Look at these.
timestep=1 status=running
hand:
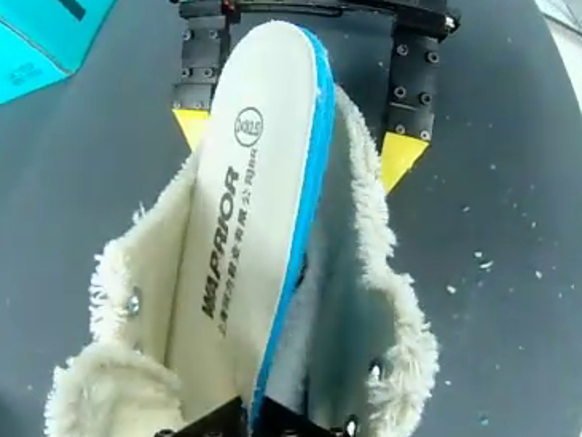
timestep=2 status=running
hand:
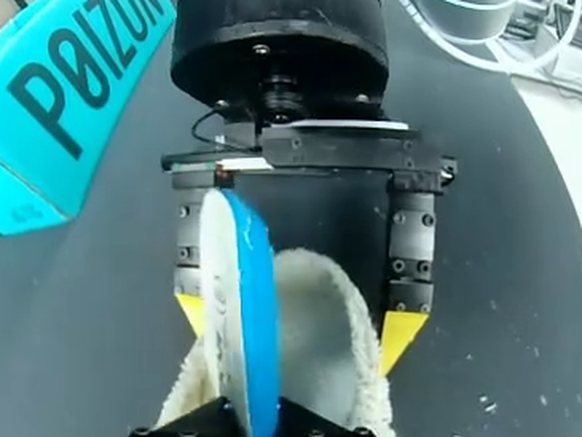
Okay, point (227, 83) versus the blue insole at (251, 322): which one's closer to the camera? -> That's the blue insole at (251, 322).
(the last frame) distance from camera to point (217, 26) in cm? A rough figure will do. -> Maybe 9 cm.
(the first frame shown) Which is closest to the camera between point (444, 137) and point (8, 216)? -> That's point (444, 137).
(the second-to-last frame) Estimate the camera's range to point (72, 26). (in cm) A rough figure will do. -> I'd estimate 22 cm.
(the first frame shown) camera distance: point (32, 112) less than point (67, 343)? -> No.
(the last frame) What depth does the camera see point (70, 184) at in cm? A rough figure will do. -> Its depth is about 25 cm.
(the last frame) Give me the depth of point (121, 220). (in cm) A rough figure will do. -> Looks like 25 cm.
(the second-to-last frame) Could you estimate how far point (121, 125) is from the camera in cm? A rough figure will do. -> Depth: 21 cm.
